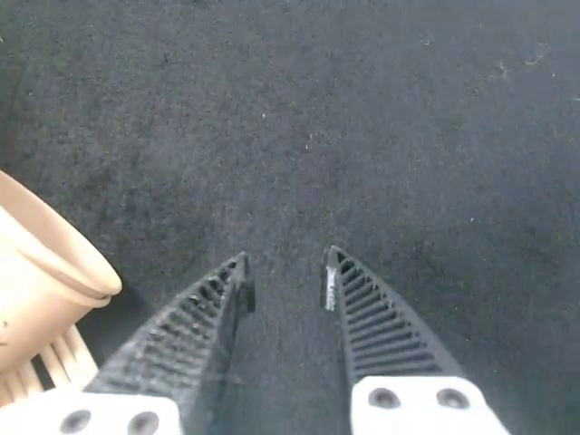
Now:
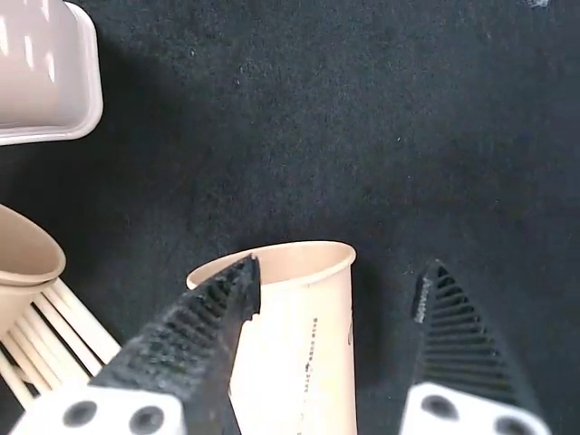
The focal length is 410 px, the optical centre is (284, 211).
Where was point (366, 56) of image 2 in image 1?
[449, 139]
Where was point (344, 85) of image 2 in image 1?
[426, 162]
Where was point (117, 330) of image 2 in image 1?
hidden
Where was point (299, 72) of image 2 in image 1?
[380, 143]
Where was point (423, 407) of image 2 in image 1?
on the gripper
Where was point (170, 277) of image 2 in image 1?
hidden
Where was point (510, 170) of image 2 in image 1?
out of view
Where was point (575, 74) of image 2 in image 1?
out of view
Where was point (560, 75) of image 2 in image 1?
out of view
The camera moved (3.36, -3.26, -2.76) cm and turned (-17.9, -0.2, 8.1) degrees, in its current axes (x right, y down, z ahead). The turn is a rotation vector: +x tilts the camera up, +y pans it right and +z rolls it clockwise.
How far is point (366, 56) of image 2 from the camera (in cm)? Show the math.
In image 1: (449, 139)
Lens distortion: small
With the camera's turn undone = (449, 139) rotated by (17.9, 0.2, -8.1) degrees = (448, -33)
Shift in y = -33 - 56 = -89 px
Pixels from centre = -33 - 211 = -244 px
Depth = (focal length · move down - pixels from centre · move ahead) / shift = (410 · (-3.26) - (-244) · (-2.76)) / (-89) = (-1336.6 - 673.44) / (-89) = -2010.04 / (-89) = 22.6 cm
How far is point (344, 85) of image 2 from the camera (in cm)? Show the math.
In image 1: (426, 162)
Lens distortion: small
With the camera's turn undone = (426, 162) rotated by (17.9, 0.2, -8.1) degrees = (423, 0)
Shift in y = 0 - 85 = -85 px
Pixels from centre = 0 - 211 = -211 px
Depth = (focal length · move down - pixels from centre · move ahead) / shift = (410 · (-3.26) - (-211) · (-2.76)) / (-85) = (-1336.6 - 582.36) / (-85) = -1918.96 / (-85) = 22.6 cm
